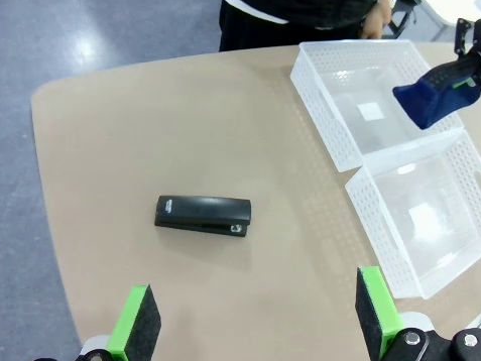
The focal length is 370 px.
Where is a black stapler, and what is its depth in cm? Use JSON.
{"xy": [191, 213], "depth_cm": 42.7}
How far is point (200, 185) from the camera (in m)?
0.495
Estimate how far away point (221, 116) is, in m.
0.547
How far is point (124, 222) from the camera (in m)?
0.449
